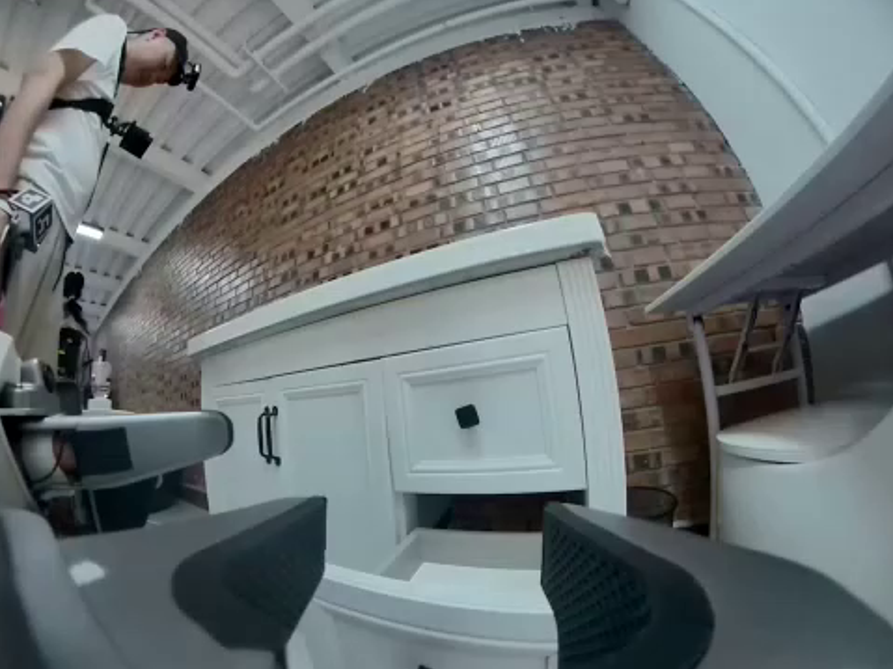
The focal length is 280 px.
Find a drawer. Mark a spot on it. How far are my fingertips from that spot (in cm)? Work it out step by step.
Where the fingertips would meet: pixel (411, 499), depth ≈ 10.7 cm
Drawer: pixel (481, 416), depth ≈ 39.2 cm
Forward = object depth - fingertip depth = 39.2 - 10.7 = 28.5 cm
Right of the fingertips ≈ 8.3 cm
Down from the fingertips ≈ 1.7 cm
Total distance = √(forward² + right² + down²) = √(28.5² + 8.3² + 1.7²) = 29.7 cm
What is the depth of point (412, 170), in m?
1.04
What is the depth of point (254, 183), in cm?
158.1
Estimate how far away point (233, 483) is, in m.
0.62
